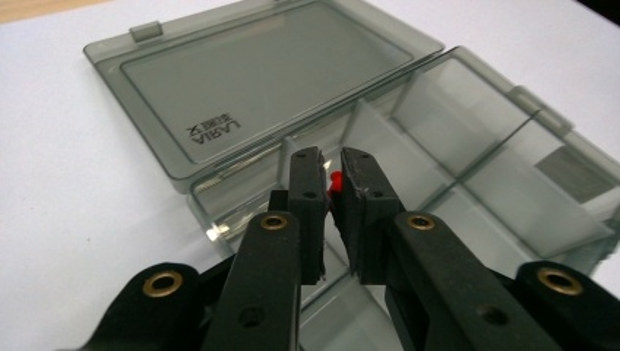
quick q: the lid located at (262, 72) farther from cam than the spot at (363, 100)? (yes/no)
Yes.
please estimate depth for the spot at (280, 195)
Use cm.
9 cm.
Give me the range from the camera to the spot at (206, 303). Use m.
0.07 m.
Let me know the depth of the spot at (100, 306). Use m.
0.13 m.
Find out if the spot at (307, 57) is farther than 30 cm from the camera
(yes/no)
No.
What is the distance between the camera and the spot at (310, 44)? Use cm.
24 cm.
